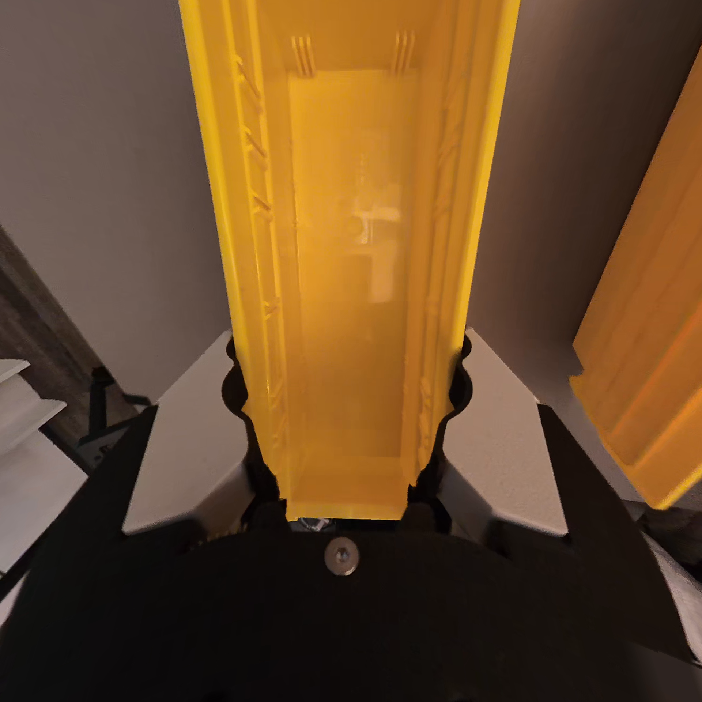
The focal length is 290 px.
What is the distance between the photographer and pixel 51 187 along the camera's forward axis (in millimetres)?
276

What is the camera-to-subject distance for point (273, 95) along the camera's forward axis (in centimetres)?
15.1

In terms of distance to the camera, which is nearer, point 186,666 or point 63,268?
point 186,666

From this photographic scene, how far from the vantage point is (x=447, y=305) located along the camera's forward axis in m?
0.13

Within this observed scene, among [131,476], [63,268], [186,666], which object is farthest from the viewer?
[63,268]

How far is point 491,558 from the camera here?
0.163 feet

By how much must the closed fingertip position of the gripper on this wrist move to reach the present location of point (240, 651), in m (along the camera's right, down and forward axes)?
(-0.015, 0.056, -0.112)

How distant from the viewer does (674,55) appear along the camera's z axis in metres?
0.16

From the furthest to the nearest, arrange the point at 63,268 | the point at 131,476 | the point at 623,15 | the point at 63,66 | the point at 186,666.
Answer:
the point at 63,268, the point at 63,66, the point at 623,15, the point at 131,476, the point at 186,666

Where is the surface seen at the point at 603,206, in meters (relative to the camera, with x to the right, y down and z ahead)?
(0.180, -0.103, 0.210)

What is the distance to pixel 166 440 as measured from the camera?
0.248 ft

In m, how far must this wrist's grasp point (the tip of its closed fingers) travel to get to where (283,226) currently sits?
0.07

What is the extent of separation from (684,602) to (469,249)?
88.7 cm

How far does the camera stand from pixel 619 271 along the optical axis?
0.21m

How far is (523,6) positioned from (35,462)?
3.26m

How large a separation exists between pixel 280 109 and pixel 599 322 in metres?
0.27

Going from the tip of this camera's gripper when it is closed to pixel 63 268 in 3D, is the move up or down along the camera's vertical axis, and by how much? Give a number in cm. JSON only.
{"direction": "up", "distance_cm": 7.9}

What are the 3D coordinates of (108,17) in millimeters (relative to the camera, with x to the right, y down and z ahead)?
(-161, -222, 196)

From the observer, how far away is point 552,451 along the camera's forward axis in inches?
2.83

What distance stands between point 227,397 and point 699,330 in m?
0.22

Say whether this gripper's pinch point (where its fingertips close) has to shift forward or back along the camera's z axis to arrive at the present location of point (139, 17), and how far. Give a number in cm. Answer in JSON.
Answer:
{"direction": "forward", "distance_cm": 4.0}

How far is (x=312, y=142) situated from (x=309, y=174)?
0.055 feet

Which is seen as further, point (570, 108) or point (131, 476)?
point (570, 108)

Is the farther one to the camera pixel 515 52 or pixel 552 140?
pixel 552 140

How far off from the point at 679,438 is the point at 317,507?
0.678ft

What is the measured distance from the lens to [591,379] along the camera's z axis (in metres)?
0.24

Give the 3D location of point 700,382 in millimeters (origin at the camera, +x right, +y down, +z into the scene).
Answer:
(168, 15, 141)
